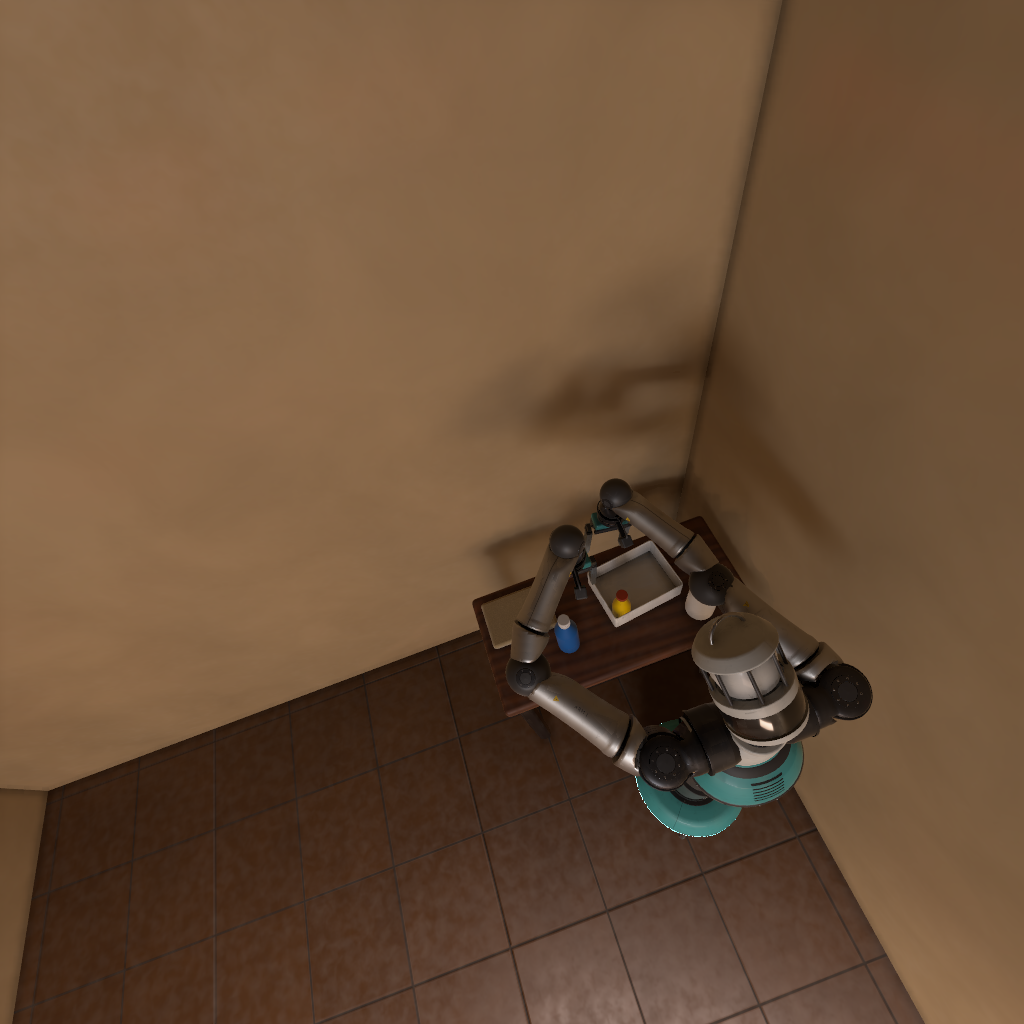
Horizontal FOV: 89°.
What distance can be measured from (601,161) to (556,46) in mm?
195

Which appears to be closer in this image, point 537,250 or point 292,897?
point 537,250

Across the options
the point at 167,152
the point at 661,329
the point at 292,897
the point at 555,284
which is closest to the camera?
the point at 167,152

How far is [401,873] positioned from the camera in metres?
2.095

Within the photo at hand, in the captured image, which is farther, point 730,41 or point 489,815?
point 489,815

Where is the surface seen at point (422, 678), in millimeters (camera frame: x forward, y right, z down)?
(2484, -426, 793)

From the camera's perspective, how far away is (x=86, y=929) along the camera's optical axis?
2180mm

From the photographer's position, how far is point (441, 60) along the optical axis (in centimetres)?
75.9

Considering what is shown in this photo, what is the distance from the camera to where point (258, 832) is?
7.414ft

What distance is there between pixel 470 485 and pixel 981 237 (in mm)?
1214

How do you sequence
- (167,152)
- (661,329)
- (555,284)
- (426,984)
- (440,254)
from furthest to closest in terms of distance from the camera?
(426,984), (661,329), (555,284), (440,254), (167,152)

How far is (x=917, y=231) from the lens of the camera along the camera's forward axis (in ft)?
2.466

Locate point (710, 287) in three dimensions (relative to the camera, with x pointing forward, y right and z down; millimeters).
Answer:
(1263, 480, -543)

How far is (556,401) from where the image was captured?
1.418m

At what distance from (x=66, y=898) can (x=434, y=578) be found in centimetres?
216.8

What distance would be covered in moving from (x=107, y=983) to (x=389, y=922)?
45.93 inches

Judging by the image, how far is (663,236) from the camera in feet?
3.639

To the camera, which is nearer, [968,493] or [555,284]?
[968,493]

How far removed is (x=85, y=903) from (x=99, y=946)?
19.3cm

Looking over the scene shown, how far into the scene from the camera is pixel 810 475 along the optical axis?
1207mm

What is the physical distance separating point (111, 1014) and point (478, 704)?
1792 millimetres

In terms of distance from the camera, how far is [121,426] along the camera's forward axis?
1.073 meters

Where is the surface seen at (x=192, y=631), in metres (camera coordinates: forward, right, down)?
(1.775, -1.087, 0.407)
